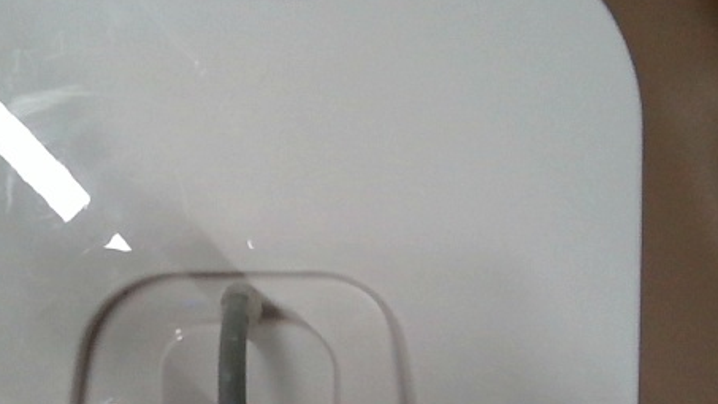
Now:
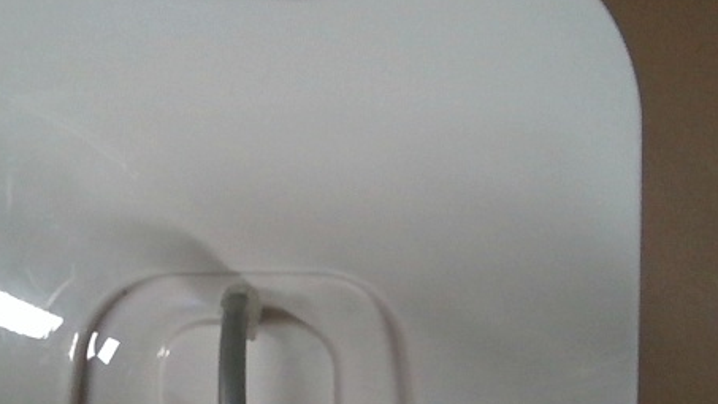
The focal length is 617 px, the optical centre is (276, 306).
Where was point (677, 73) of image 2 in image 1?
hidden
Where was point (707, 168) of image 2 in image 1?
hidden
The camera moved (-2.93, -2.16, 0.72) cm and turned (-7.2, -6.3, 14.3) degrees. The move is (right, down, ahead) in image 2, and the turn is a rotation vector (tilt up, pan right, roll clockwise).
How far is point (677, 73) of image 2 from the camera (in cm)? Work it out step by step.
In image 1: hidden, so can't triangulate
Depth: about 46.8 cm
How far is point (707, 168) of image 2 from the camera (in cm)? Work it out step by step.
In image 1: hidden, so can't triangulate
Depth: about 49.4 cm
